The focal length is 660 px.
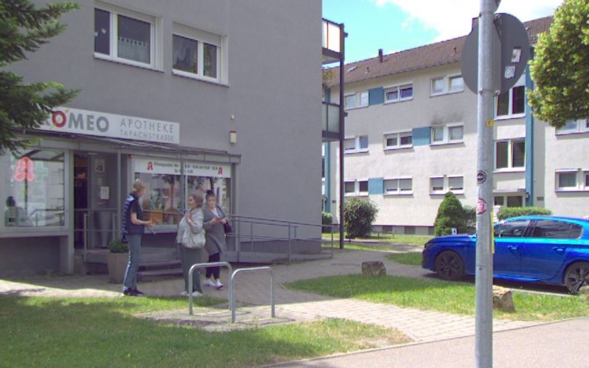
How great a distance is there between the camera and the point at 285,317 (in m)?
8.43

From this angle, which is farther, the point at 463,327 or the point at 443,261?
the point at 443,261

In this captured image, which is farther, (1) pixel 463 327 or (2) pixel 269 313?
(2) pixel 269 313

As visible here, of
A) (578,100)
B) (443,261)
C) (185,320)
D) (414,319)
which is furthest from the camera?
(578,100)

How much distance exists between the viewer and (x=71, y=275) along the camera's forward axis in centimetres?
1297

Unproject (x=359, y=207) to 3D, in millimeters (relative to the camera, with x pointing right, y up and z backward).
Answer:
(3393, -1215, -35719)

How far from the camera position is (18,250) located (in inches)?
512

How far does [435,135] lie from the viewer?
1486 inches

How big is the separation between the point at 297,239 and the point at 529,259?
7.73 m

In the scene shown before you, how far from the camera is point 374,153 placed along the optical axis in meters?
40.7

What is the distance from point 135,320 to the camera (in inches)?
308

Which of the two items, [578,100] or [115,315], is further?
[578,100]

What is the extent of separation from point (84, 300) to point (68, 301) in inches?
9.5

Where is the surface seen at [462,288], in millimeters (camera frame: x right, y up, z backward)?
(3026, -1838, -12228)

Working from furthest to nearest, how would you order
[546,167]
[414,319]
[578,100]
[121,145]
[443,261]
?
[546,167], [578,100], [443,261], [121,145], [414,319]

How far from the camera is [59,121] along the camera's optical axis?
13.3 m

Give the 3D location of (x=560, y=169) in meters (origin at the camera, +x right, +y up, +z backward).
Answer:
(12.48, 0.61, -32.43)

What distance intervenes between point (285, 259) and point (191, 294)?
26.2 ft

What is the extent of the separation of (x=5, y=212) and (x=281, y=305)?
641 cm

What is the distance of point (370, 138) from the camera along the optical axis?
40.9 m

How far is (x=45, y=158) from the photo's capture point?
14.7m

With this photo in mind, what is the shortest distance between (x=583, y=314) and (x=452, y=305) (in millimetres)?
1841

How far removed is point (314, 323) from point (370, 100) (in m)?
33.7
